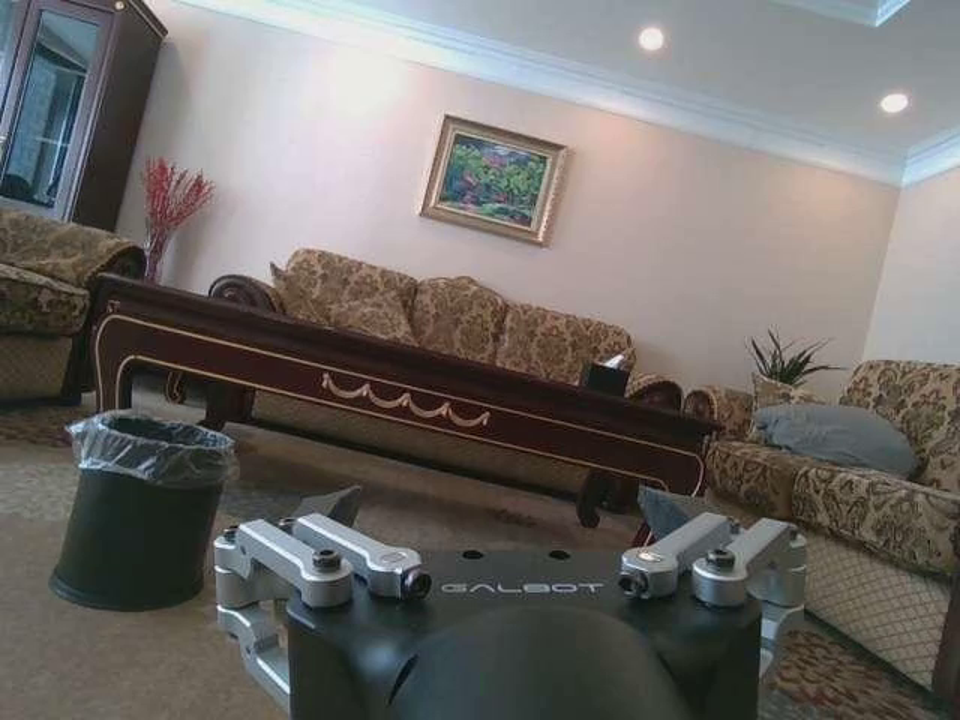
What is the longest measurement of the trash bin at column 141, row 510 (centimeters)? 33.6 cm
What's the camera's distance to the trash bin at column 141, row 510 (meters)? 0.884 m
